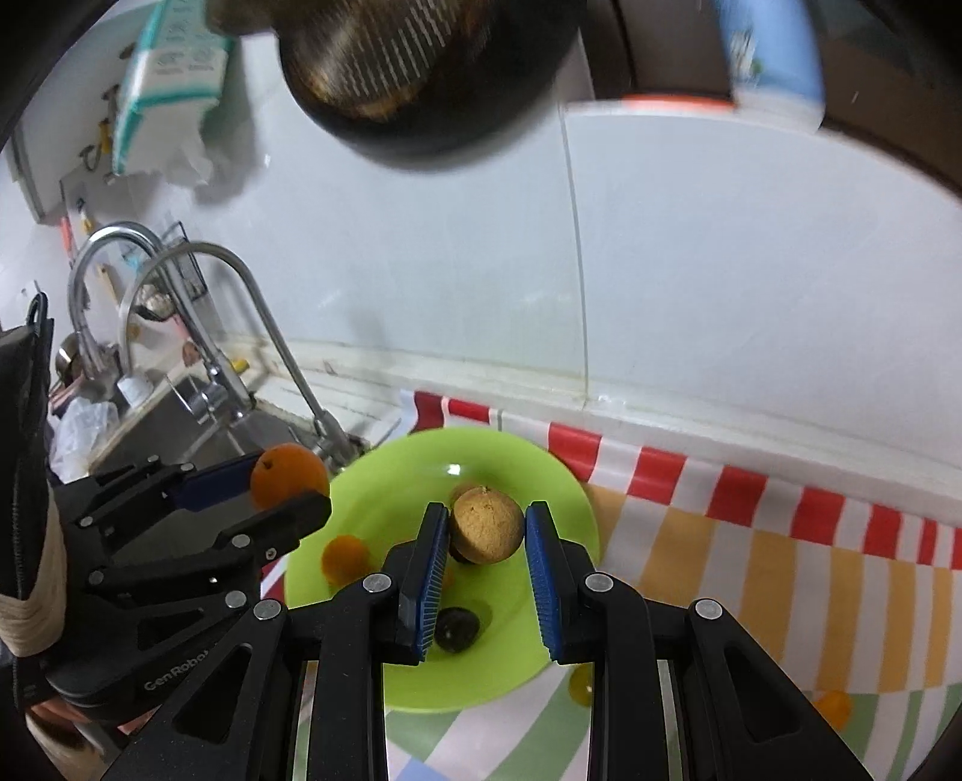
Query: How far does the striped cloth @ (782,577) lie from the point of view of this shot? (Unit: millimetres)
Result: 168 millimetres
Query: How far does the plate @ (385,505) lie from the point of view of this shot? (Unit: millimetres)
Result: 279 millimetres
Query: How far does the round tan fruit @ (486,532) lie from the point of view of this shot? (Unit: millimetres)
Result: 105 millimetres
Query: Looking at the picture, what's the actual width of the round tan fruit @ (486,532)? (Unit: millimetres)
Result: 22 millimetres
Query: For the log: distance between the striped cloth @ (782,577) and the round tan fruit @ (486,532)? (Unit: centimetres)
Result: 21.8 centimetres
